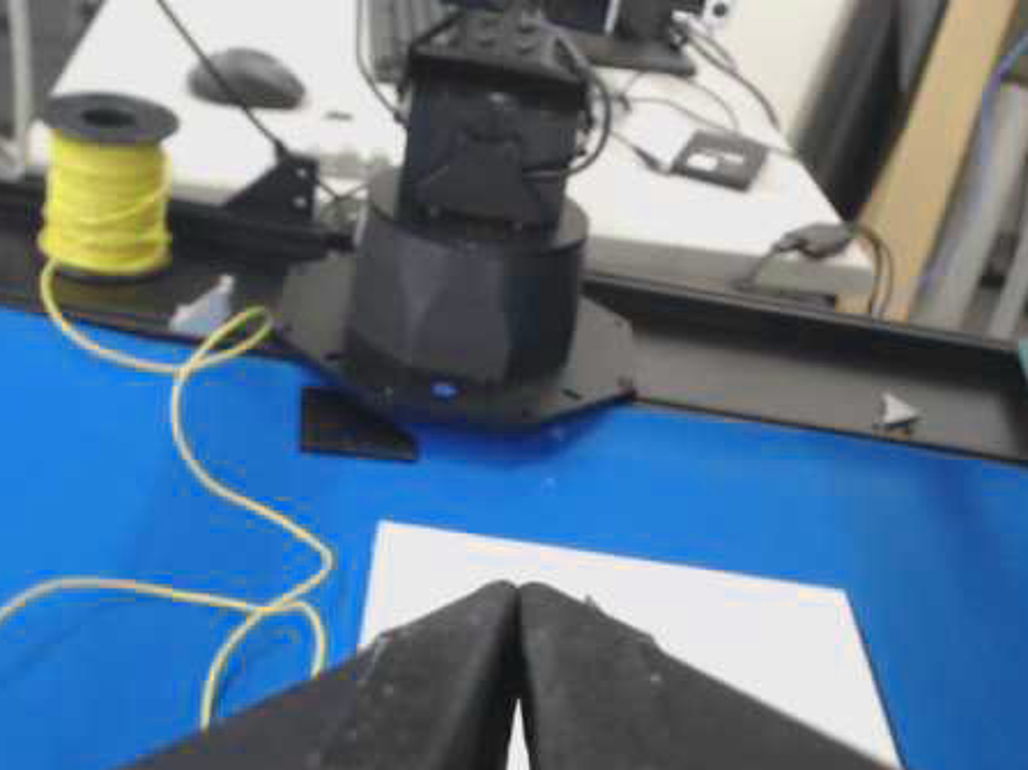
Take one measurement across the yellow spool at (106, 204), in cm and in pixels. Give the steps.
Real size: about 9.7 cm
Opposite edges: (104, 279), (111, 93)
Size in the image = sqrt((111 - 104)^2 + (279 - 93)^2) = 186 px
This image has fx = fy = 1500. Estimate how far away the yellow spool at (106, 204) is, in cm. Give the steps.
Distance = focal length * real size / size in the image = 1500 * 9.7 / 186 = 78.2 cm
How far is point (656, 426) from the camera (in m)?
0.757
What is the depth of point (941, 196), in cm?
242.1
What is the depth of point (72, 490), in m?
0.606
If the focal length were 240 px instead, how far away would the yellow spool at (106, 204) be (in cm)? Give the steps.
Distance = focal length * real size / size in the image = 240 * 9.7 / 186 = 12.5 cm
